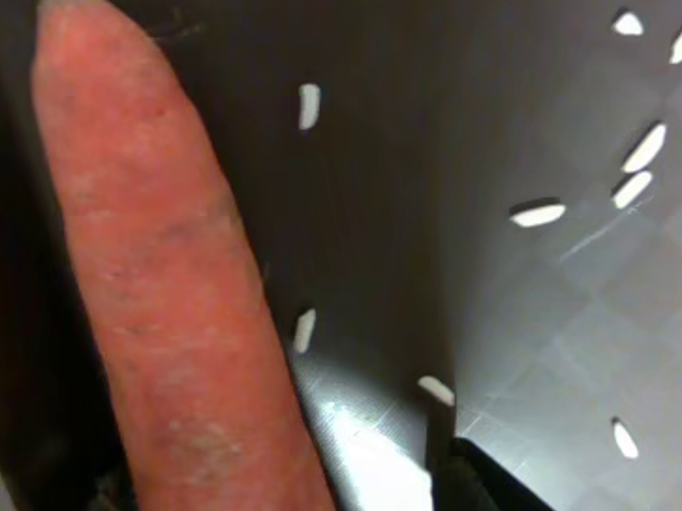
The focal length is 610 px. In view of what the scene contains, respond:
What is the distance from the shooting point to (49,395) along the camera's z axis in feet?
0.30

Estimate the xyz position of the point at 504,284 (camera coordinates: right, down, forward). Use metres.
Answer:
(0.023, 0.004, 0.090)

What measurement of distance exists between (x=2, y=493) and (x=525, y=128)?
9.8 centimetres

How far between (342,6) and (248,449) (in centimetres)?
5.5

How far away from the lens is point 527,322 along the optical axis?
9.3 centimetres

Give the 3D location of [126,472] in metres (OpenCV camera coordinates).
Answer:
(-0.029, 0.029, 0.079)

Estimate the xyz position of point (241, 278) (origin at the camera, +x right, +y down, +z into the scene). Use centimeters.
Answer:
(-1.2, 0.3, 7.5)

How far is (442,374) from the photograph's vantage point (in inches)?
3.73

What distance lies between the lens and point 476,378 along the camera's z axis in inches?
3.76

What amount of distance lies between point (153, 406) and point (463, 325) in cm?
4.6

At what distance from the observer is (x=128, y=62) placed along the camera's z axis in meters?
0.07

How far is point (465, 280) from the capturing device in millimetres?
89

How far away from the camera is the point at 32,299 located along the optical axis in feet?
0.28

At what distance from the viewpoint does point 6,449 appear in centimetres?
9.3

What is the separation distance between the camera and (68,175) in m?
0.07

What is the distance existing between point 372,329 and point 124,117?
0.151 feet

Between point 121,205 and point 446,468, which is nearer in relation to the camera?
point 121,205

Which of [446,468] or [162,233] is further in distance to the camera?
[446,468]

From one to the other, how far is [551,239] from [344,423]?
1.64 inches
